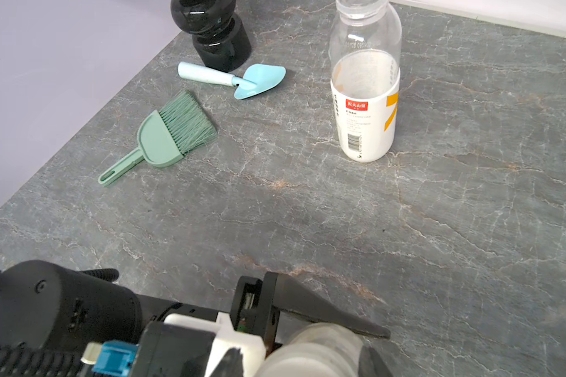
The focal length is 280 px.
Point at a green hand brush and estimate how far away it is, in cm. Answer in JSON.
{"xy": [177, 127], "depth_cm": 44.7}
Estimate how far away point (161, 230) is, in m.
0.379
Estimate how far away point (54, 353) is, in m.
0.126
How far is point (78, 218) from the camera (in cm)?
42.3
